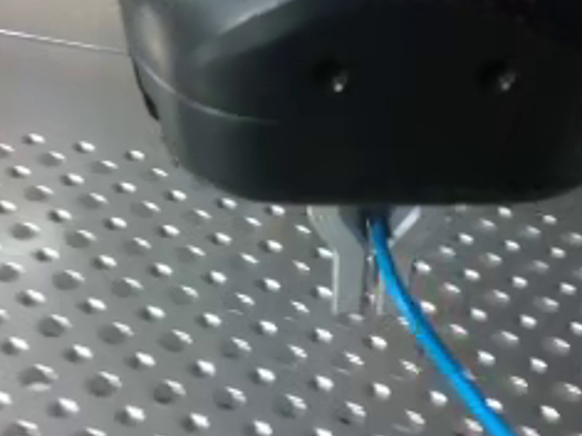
### In this picture, how far from the camera is point (102, 246) (centimetres)? No need to be exact. Return JSON.
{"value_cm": 28}

### Compute the depth of point (286, 345) in camera coordinates. Answer in centimetres. No need to be exact. Return JSON.
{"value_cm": 26}

### What depth does the camera see point (82, 315) at (centimetres)? No need to be exact. Return JSON.
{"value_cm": 26}

### Report the point-to-point distance between point (186, 429) and point (82, 315). Answer in centimetres. No need to be exact. Return JSON.
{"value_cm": 6}

### What distance separates point (186, 429) from the camera (centimetres)? No need to be exact. Return JSON.
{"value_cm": 24}

### What's the z-distance of point (63, 120) from the camera (centimetres)? No need to be exact. Return JSON.
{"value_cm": 33}

### What's the range from the camera to point (60, 191) (centimetres)? No need to be exact. Return JSON.
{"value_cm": 30}

### In this picture, how far from the camera is point (466, 325) (centimetres)? No need to be exact. Return JSON.
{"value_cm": 28}

